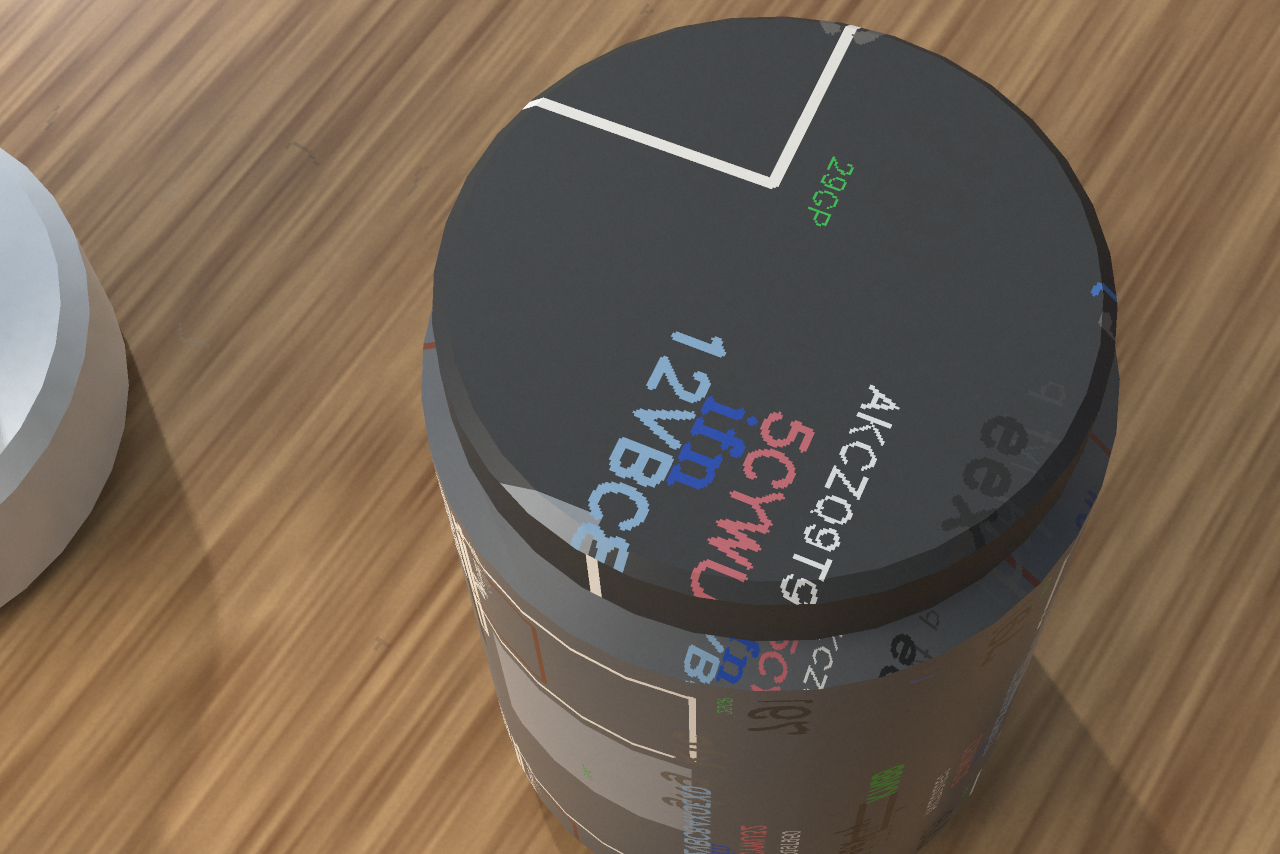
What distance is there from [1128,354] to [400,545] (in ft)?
0.47

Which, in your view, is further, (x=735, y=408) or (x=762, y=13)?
(x=762, y=13)

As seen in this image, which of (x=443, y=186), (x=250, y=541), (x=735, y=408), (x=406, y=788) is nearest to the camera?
(x=735, y=408)

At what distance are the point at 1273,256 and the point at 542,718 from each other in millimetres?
188

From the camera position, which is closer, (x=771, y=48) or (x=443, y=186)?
(x=771, y=48)

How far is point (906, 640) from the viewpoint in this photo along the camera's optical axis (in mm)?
234

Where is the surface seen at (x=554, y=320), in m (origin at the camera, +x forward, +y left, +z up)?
(0.234, 0.010, 0.013)

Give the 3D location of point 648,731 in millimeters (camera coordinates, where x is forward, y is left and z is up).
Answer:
(256, -1, -39)

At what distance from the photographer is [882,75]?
24.9 cm

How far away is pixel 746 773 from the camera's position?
0.26m

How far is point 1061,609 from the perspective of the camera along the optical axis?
35.6cm

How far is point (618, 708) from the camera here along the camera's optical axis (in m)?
0.25

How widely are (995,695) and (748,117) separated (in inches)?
3.44

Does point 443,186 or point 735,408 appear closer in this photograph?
point 735,408

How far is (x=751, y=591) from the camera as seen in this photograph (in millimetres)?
219

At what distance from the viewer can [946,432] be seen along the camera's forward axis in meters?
0.23

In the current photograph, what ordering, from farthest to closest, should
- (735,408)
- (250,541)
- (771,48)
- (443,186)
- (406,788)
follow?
(443,186) > (250,541) > (406,788) > (771,48) > (735,408)

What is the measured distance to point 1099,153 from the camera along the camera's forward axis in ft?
1.31

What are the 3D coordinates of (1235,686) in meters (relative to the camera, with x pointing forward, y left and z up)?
(0.348, -0.104, -0.045)

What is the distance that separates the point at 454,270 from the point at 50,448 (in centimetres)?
13.3

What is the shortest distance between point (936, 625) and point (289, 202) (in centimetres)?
20.8

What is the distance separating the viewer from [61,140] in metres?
0.41

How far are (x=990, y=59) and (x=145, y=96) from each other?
6.89 inches
